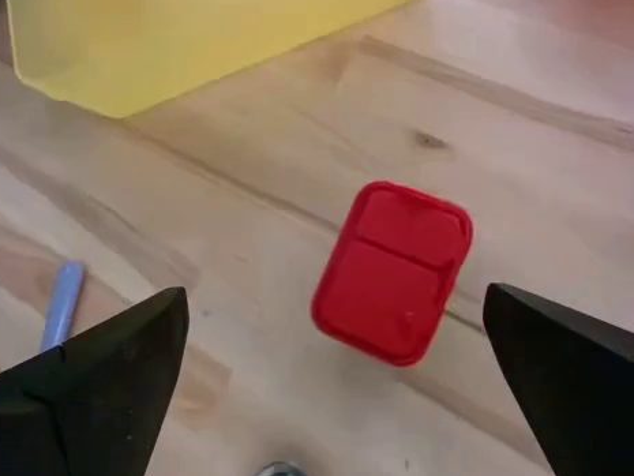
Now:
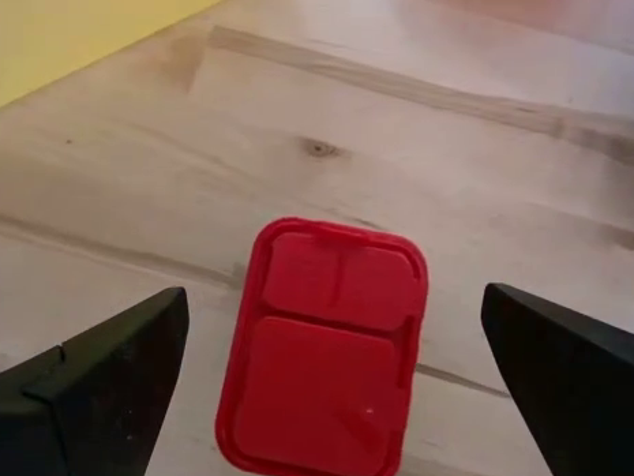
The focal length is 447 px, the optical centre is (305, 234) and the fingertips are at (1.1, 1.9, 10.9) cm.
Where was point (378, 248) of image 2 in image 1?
[440, 211]
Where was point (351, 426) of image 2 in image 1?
[396, 322]
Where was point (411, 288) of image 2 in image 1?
[457, 241]
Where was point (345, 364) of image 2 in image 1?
[401, 281]
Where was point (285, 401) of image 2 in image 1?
[357, 295]
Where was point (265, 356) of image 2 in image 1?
[350, 265]
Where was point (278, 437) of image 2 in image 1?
[348, 316]
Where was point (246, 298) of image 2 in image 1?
[345, 228]
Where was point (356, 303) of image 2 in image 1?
[416, 244]
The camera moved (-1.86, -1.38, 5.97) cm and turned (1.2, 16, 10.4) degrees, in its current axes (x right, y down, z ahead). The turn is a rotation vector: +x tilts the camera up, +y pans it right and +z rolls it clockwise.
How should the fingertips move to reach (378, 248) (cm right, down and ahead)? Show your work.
Same point in image 1: (440, 211)
Lens distortion: small
Without the rotation = (440, 211) rotated by (-1.2, -16, -10.4) degrees = (307, 209)
Disparity in x = 307 - 378 = -71 px
Pixels from centre = 307 - 305 = 2 px
Depth = (focal length × move right - pixels from centre × move ahead) / disparity = (447 × (-1.86) - 2 × 5.97) / (-71) = (-831.42 - 11.94) / (-71) = -843.36 / (-71) = 11.9 cm
Right of the camera = (x - centre x) × depth / focal length = (378 - 305) × 11.9 / 447 = 1.9 cm
Down from the camera = (y - centre y) × depth / focal length = (248 - 234) × 11.9 / 447 = 0.4 cm
From the fingertips = (right, down, depth) - fingertips = (1.9, 0.4, 11.9) - (1.1, 1.9, 10.9) = (0.8, -1.5, 1.0) cm
Between the fingers? maybe
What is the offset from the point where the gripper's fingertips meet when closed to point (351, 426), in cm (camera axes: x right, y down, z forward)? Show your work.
Same point in image 1: (396, 322)
Lens distortion: small
Without the rotation = (396, 322) rotated by (-1.2, -16, -10.4) degrees = (286, 323)
Disparity in y = 323 - 426 = -103 px
Pixels from centre = 323 - 234 = 89 px
Depth = (focal length × move down - pixels from centre × move ahead) / disparity = (447 × (-1.38) - 89 × 5.97) / (-103) = (-616.86 - 531.33) / (-103) = -1148.19 / (-103) = 11.1 cm
Right of the camera = (x - centre x) × depth / focal length = (351 - 305) × 11.1 / 447 = 1.1 cm
Down from the camera = (y - centre y) × depth / focal length = (426 - 234) × 11.1 / 447 = 4.8 cm
From the fingertips = (right, down, depth) - fingertips = (1.1, 4.8, 11.1) - (1.1, 1.9, 10.9) = (0.0, 2.9, 0.2) cm
Between the fingers? no
